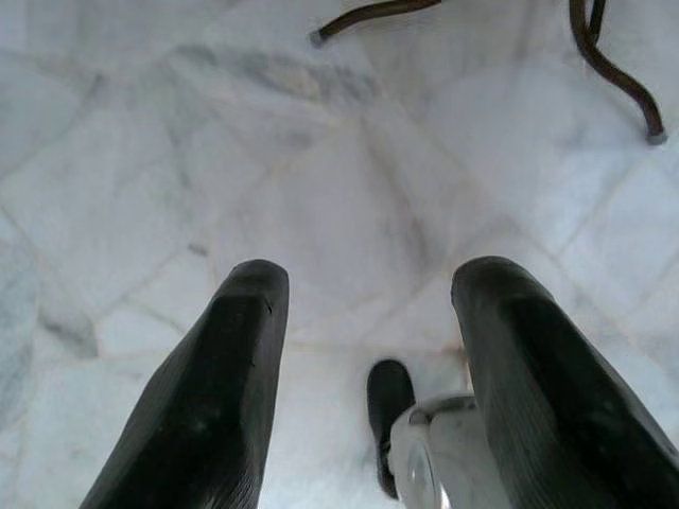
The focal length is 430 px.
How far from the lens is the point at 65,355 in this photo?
61.5cm

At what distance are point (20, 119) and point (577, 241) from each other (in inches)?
39.43

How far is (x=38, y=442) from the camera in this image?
23.35 inches

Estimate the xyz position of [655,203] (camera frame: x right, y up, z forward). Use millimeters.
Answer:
(502, 81, 695)

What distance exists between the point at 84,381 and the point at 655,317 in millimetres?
846

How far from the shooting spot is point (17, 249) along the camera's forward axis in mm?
676

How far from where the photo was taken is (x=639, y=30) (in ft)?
2.61

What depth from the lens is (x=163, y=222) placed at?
679 millimetres

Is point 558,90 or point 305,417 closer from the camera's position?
point 305,417

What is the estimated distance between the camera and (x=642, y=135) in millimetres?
722

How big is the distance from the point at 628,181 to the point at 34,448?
0.98 metres

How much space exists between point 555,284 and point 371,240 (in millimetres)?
291

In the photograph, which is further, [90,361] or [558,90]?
[558,90]

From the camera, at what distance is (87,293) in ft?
2.13

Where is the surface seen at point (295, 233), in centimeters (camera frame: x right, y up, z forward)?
(-7.6, 3.1, 67.6)

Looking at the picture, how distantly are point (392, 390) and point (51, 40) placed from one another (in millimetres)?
921

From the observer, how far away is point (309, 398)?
2.035 ft

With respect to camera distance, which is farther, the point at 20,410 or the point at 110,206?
the point at 110,206

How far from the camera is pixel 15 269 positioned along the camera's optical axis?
66.6 cm

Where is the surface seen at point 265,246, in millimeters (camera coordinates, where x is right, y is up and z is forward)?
(-121, 11, 669)

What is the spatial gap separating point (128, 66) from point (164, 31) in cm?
9.7
